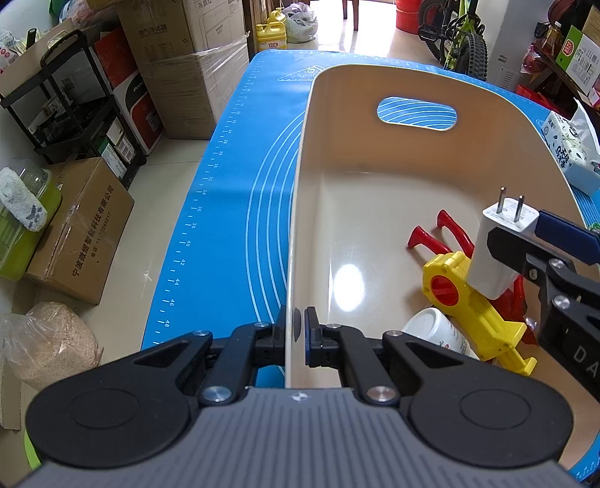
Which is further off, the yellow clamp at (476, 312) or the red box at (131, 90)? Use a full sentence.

Of the pair the yellow clamp at (476, 312) and the red box at (131, 90), the one farther out is the red box.

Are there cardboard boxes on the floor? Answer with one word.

Yes

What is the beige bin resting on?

A blue mat

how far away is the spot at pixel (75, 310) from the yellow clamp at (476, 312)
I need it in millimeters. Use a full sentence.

The Euclidean distance from the yellow clamp at (476, 312) to the spot at pixel (75, 310) measures 991 mm.

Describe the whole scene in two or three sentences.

A black gripper is at a beige plastic bin that stands on a blue mat with white markings. The bin holds a red and yellow plastic object and a white item, and a white plug with two metal pins is held above them. Around the mat are a tiled floor, cardboard boxes, a black rack and part of a bicycle.

